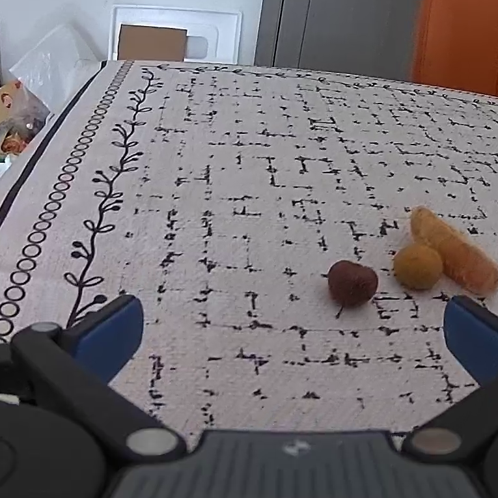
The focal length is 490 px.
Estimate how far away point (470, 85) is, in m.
0.834
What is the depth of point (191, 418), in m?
0.170
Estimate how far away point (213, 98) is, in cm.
44.2
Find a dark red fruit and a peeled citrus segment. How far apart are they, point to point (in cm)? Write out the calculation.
Dark red fruit: at (351, 283), depth ≈ 23.7 cm
Peeled citrus segment: at (457, 250), depth ≈ 25.7 cm
Difference across the image ≈ 6.3 cm
Depth difference = 25.7 - 23.7 = 2.0 cm
Straight-line distance = sqrt(difference across the image^2 + depth difference^2) = sqrt(6.3^2 + 2.0^2) = 6.6 cm
